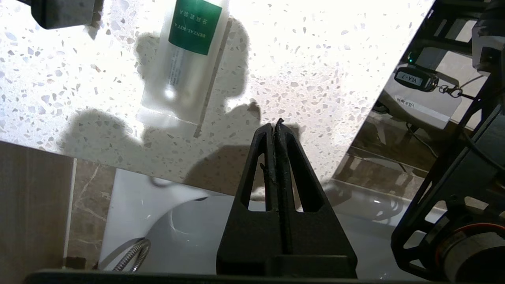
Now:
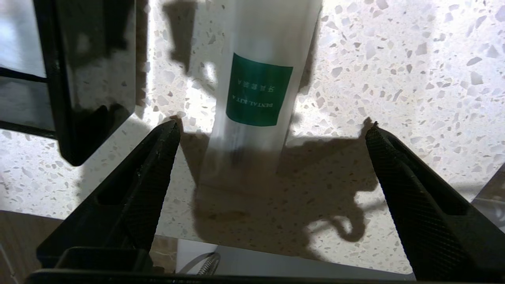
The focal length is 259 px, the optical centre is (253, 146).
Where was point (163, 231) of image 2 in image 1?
[98, 158]
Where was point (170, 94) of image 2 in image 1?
[123, 20]
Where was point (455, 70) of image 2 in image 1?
[332, 36]
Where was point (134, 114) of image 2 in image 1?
[87, 33]
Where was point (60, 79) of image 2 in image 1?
out of view
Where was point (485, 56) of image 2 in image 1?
[349, 30]
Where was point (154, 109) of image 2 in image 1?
[107, 32]
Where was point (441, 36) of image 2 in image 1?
[323, 9]
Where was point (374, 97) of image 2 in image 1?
[280, 48]
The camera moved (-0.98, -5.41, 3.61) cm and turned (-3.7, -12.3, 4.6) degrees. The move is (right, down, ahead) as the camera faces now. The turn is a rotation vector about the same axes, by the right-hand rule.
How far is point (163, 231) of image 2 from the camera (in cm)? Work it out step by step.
Same point in image 1: (98, 158)
Lens distortion: small
With the camera's turn undone = (98, 158) rotated by (3.7, 12.3, -4.6) degrees = (167, 150)
Parallax in y = 150 - 231 = -81 px
Pixels from centre = 150 - 146 = 4 px
Depth = (focal length * move down - pixels from centre * move ahead) / parallax = (259 * (-5.41) - 4 * 3.61) / (-81) = (-1401.19 - 14.44) / (-81) = -1415.63 / (-81) = 17.5 cm
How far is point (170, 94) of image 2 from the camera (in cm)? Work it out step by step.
Same point in image 1: (123, 20)
Lens distortion: small
With the camera's turn undone = (123, 20) rotated by (3.7, 12.3, -4.6) degrees = (174, 18)
Parallax in y = 18 - 94 = -76 px
Pixels from centre = 18 - 146 = -128 px
Depth = (focal length * move down - pixels from centre * move ahead) / parallax = (259 * (-5.41) - (-128) * 3.61) / (-76) = (-1401.19 - (-462.08)) / (-76) = -939.11 / (-76) = 12.4 cm
